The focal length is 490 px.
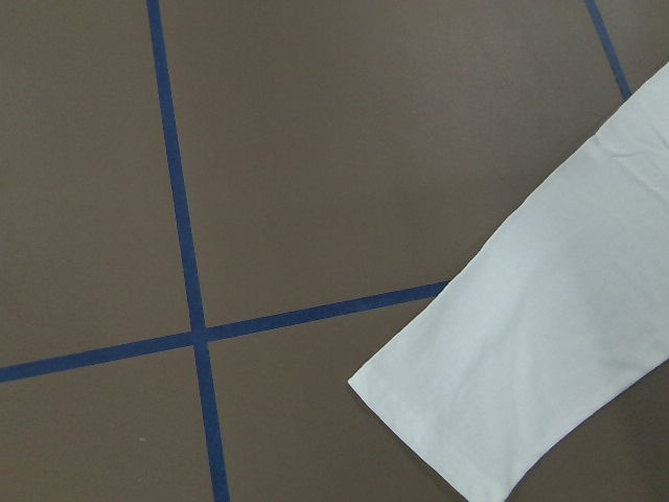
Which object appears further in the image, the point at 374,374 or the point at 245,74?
the point at 245,74

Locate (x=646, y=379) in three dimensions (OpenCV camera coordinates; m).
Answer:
(0.239, 0.096, 0.371)

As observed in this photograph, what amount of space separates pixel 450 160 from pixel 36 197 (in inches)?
12.53

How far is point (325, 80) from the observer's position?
0.406m

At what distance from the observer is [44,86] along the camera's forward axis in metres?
0.377

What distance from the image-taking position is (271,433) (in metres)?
0.332

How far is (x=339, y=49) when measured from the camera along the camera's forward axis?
0.415m

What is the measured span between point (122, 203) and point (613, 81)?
433mm

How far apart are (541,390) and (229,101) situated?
1.074 ft

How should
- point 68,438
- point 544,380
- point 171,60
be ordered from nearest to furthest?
1. point 68,438
2. point 544,380
3. point 171,60

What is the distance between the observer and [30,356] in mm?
327

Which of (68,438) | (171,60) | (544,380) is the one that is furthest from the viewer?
(171,60)

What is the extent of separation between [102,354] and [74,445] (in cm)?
6.0

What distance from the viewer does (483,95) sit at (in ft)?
1.375

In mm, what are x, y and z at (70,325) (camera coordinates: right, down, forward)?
(-183, 50, 335)

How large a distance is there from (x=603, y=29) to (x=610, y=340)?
0.952 ft

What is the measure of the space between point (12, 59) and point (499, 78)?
0.400 meters

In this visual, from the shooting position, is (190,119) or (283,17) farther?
(283,17)

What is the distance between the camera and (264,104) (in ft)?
1.292

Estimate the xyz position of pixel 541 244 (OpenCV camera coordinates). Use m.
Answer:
(0.165, -0.008, 0.389)

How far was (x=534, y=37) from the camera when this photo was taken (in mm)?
442

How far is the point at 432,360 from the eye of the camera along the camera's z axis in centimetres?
35.4
